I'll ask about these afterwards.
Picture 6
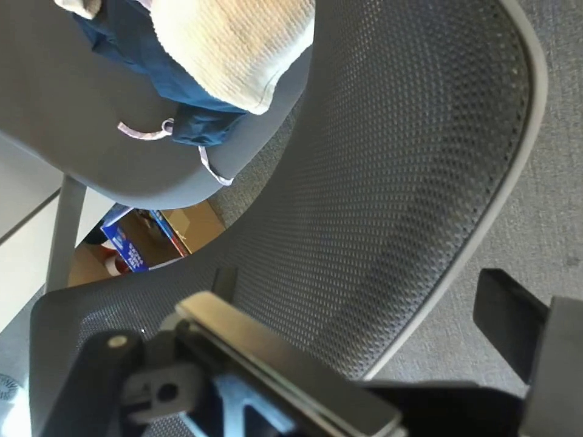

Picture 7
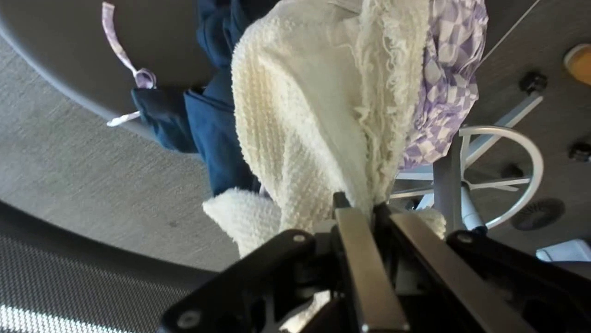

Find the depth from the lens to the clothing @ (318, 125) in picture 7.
0.160 metres

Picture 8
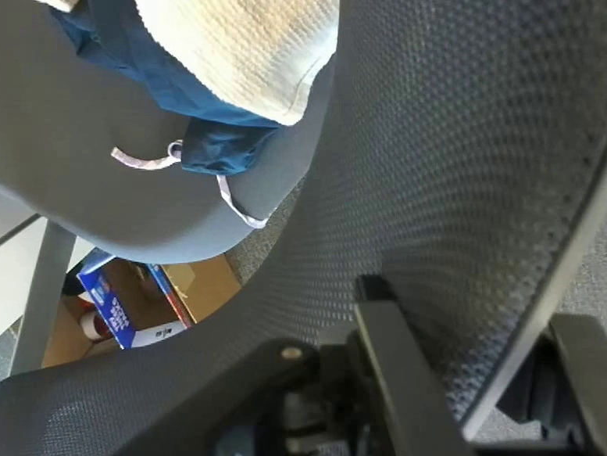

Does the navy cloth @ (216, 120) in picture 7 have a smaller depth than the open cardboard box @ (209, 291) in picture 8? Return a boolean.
true

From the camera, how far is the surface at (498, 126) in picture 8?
0.132 metres

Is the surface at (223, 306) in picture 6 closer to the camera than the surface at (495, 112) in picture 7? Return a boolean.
true

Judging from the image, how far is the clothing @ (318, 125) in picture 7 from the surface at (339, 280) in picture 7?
0.074 metres

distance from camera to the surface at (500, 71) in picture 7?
1.126 metres

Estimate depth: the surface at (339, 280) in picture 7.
0.113 metres

